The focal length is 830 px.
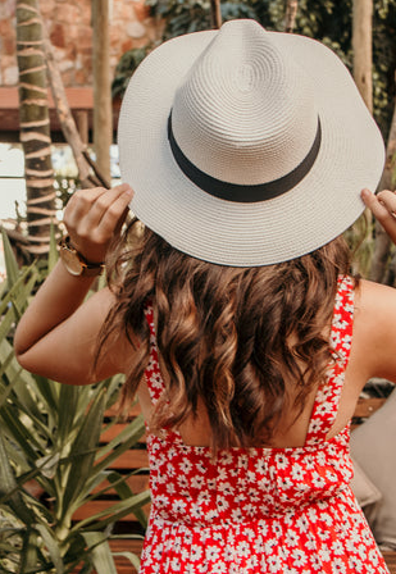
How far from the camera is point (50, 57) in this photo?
4.51m

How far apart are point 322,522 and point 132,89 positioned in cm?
62

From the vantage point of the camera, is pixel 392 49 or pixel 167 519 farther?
pixel 392 49

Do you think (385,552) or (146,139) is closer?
(146,139)

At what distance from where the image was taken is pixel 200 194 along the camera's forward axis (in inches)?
39.3

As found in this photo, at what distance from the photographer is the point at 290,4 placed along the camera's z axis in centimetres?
413

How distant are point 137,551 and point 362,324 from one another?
6.29ft

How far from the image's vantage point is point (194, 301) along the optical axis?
102cm

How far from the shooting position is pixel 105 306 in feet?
3.55

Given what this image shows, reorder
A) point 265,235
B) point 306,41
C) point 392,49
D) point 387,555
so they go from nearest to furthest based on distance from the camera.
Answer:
point 265,235, point 306,41, point 387,555, point 392,49

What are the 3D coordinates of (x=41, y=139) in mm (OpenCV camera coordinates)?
(-730, -691, 3855)

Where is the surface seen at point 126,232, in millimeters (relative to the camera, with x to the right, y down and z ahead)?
(-95, -72, 1090)

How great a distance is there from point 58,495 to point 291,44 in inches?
53.2

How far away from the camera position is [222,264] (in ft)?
3.15

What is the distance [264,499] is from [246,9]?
30.8 feet

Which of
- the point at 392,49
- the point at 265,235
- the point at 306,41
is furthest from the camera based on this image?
the point at 392,49

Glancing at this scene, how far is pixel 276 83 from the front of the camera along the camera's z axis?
993mm

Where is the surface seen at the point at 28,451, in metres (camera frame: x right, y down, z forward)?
(-0.41, 0.40, 2.00)

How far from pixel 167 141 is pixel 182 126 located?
0.06 meters

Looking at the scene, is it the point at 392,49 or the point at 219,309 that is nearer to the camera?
the point at 219,309

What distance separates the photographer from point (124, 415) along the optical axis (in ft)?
8.54

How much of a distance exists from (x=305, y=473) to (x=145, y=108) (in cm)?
52

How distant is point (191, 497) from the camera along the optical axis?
43.2 inches
